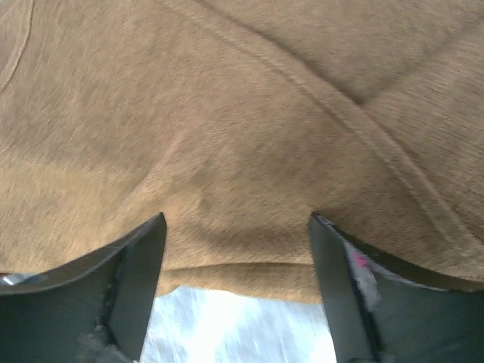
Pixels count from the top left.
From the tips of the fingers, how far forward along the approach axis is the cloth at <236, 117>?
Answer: 5 centimetres
